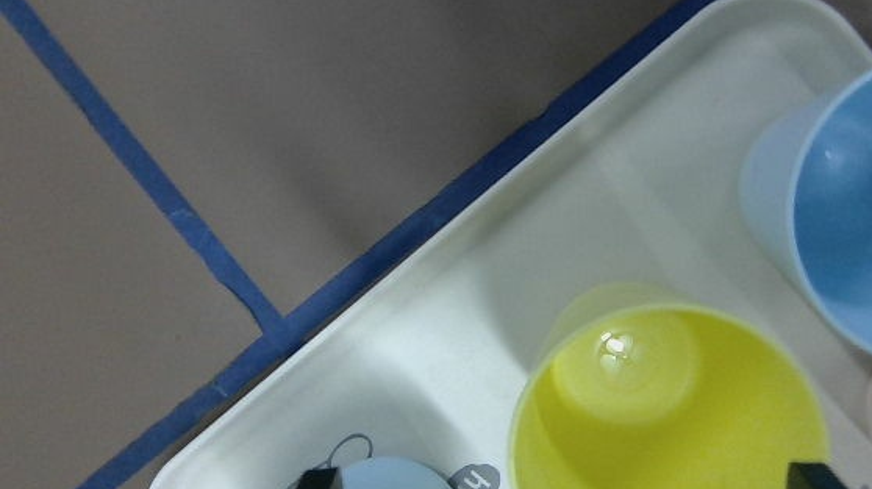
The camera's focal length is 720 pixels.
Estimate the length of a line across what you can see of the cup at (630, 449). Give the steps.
Real size ≈ 8.2 cm
Opposite edges: (510, 449), (827, 449)
Size in the image = 827 − 510 = 317 px
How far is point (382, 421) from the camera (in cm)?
24.9
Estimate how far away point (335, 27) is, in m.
0.239
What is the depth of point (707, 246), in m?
0.237
